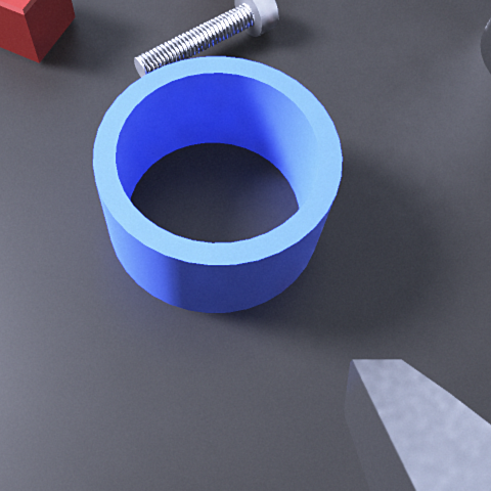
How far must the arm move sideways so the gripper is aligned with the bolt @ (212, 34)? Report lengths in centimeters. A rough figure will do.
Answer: Right 3 cm.
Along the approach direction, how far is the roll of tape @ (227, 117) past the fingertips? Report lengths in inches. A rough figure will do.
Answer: 8 in.
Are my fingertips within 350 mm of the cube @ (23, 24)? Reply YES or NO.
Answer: YES.
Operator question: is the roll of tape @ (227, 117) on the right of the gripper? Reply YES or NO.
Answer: YES.
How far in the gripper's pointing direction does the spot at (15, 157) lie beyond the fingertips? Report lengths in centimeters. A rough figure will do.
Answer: 21 cm.
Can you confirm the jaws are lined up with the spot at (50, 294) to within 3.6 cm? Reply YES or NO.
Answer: NO.
